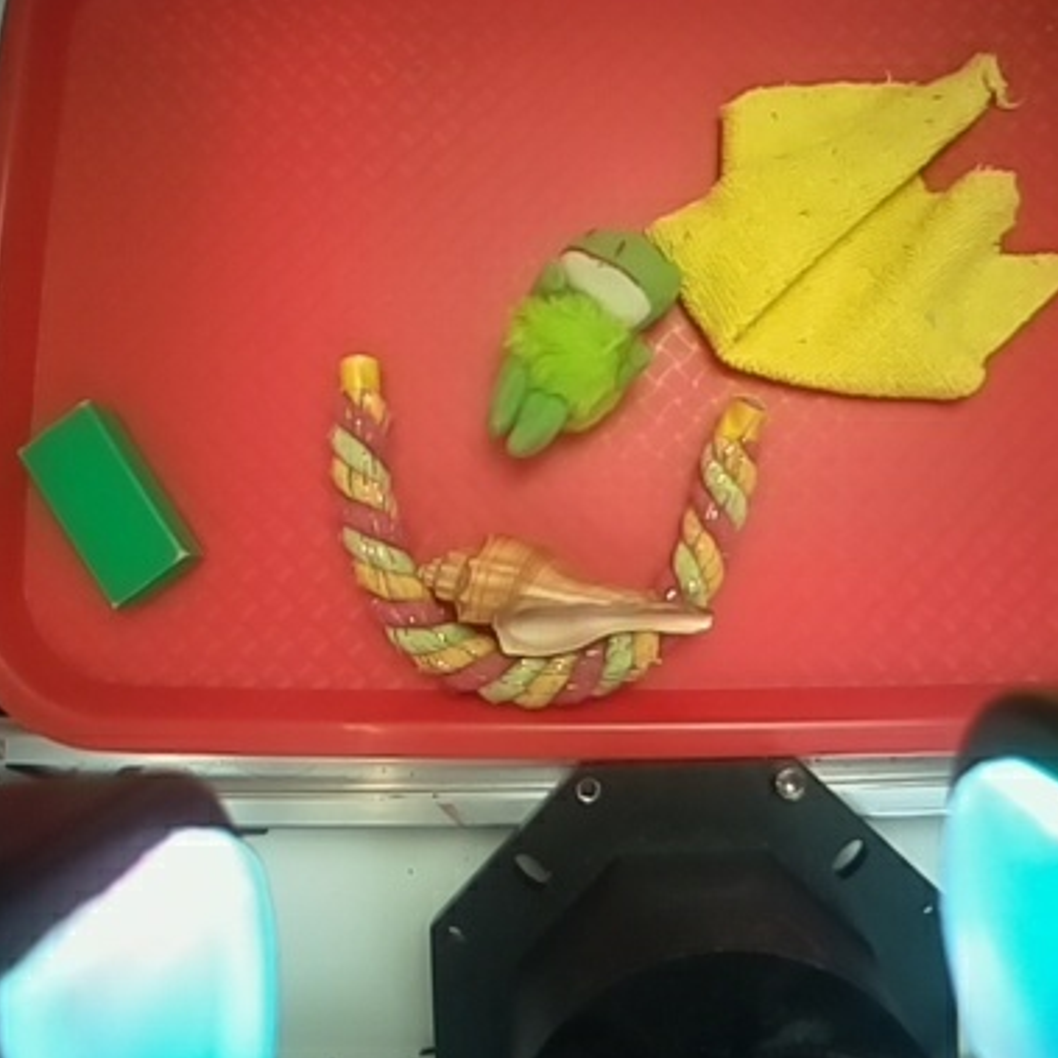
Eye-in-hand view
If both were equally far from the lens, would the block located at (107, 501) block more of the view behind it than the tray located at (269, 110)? No.
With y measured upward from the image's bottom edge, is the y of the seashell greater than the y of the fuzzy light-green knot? No.
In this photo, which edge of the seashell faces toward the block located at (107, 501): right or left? Left.
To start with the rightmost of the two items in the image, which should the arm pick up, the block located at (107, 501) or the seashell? The seashell.
